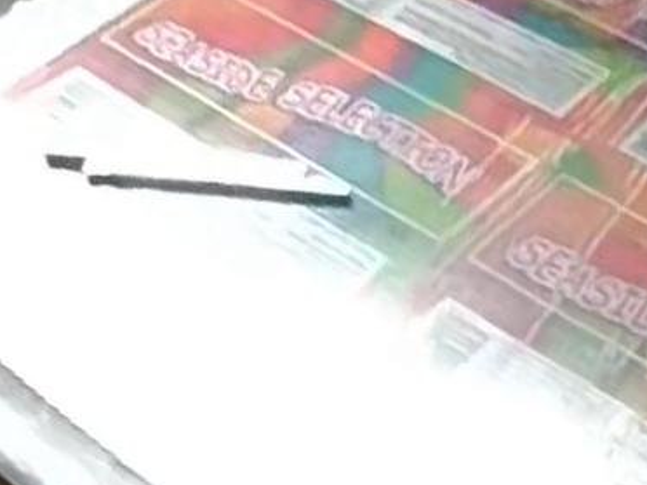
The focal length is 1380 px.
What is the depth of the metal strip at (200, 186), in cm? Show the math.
Opposite edges: (49, 167), (353, 203)
Actual size ≈ 10.2 cm
Size in pixels = √((353 - 49)² + (203 - 167)²) = 306 px
Depth = focal length × actual size / size in pixels = 1380 × 10.2 / 306 = 46.0 cm
